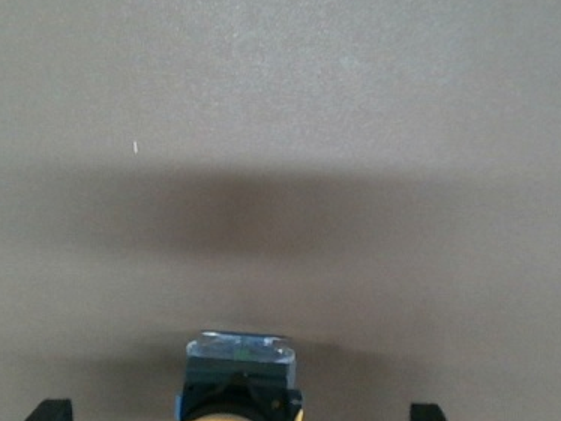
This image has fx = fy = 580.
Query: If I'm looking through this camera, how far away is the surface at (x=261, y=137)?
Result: 201 millimetres
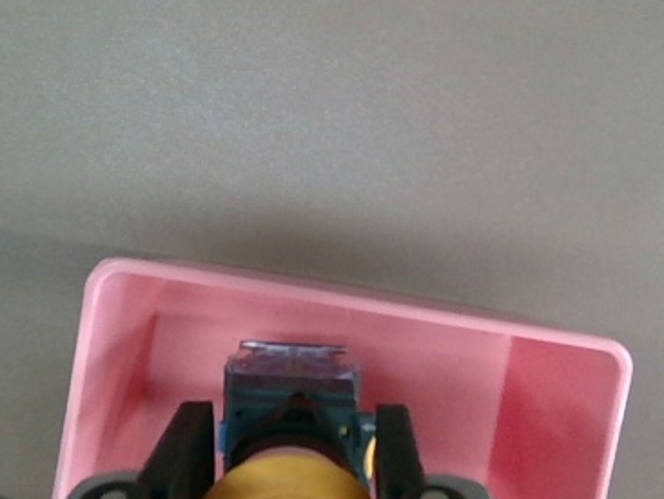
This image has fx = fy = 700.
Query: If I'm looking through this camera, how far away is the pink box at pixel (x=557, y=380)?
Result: 222 millimetres
